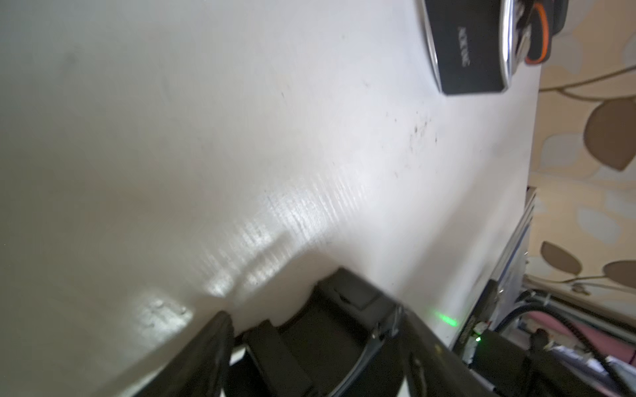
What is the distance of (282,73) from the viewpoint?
84 mm

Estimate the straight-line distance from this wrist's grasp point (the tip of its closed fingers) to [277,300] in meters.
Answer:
0.023

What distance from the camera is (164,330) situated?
0.261 ft

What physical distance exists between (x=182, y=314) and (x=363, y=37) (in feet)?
0.435

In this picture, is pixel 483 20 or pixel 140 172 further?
pixel 483 20

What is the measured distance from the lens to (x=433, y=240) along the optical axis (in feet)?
0.649

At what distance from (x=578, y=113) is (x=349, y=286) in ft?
1.525

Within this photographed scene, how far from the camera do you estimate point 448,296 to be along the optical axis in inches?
10.16

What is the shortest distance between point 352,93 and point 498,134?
0.219 meters

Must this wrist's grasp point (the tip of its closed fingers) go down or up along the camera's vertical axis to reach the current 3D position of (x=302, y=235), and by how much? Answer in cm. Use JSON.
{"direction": "up", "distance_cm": 3.3}

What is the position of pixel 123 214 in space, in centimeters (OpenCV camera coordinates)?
(-5.7, 0.5, 6.5)

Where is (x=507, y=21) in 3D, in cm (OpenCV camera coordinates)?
(9.0, -7.7, 10.4)

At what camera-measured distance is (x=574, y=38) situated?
0.973 ft

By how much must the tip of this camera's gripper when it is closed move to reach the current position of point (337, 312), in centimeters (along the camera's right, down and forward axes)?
(1.0, 0.2, 1.2)

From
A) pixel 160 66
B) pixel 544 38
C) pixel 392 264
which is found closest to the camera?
pixel 160 66

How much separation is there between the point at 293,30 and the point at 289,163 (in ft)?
0.153

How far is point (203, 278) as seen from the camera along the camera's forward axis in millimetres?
84

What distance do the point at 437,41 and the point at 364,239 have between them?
0.116m

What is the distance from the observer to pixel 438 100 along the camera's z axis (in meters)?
0.152

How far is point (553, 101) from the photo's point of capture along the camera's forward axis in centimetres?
34.6

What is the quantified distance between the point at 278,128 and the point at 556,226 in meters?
0.617

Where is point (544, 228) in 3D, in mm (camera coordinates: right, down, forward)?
(478, 62, 465)

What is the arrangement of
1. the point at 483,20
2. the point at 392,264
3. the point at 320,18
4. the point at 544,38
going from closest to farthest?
the point at 320,18
the point at 483,20
the point at 392,264
the point at 544,38

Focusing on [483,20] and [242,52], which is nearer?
[242,52]

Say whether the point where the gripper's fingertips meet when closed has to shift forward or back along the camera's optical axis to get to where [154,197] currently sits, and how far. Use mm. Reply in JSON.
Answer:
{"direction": "back", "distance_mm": 26}

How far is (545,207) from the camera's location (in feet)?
1.440

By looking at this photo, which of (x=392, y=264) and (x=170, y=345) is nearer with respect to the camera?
(x=170, y=345)
